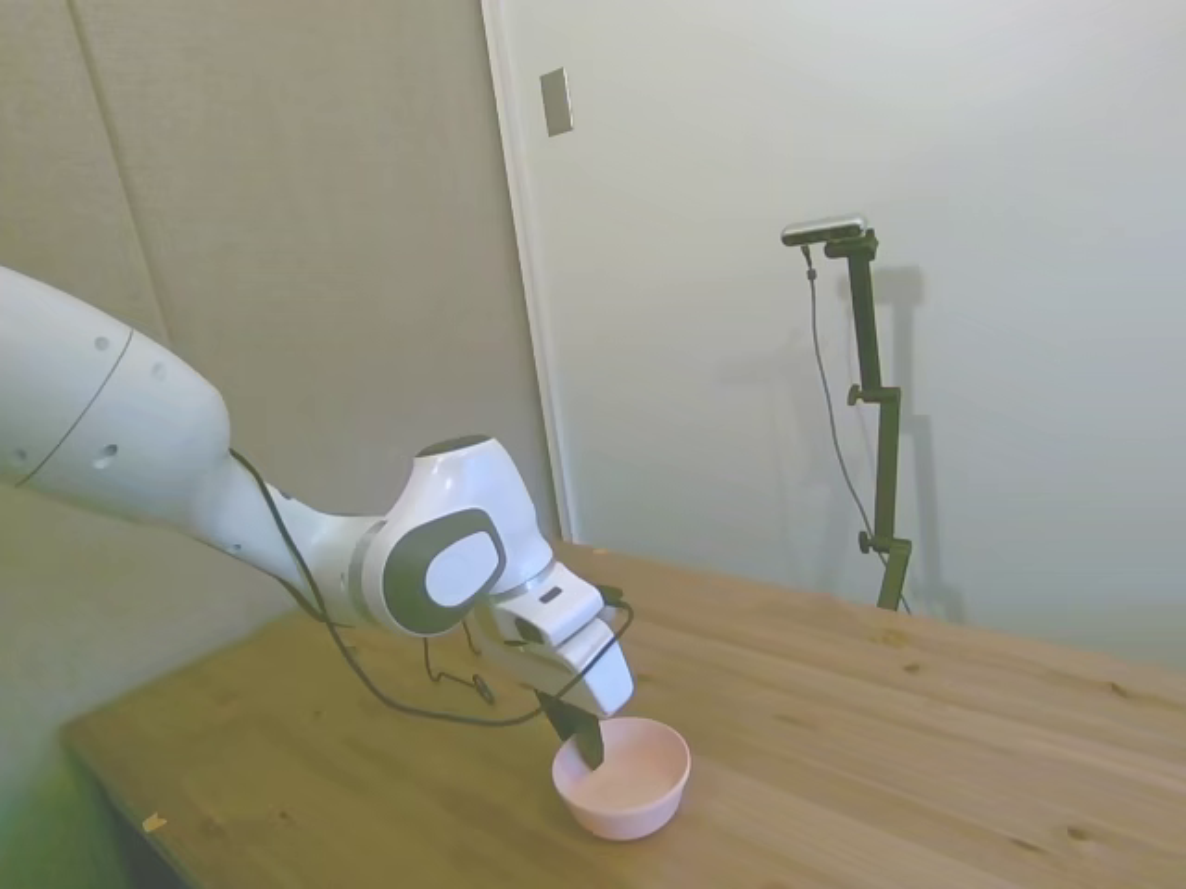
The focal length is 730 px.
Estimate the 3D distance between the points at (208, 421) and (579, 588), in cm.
31.8
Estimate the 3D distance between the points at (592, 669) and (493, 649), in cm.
16.3
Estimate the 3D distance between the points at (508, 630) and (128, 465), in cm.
32.3
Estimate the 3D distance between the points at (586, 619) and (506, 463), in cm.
14.7
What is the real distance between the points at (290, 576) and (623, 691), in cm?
29.2
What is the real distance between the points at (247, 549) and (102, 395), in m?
0.202
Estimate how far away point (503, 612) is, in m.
0.619
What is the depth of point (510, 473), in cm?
62.2
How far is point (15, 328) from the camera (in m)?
0.371
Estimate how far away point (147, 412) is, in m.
0.408
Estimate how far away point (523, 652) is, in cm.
68.0
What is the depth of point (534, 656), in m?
0.666
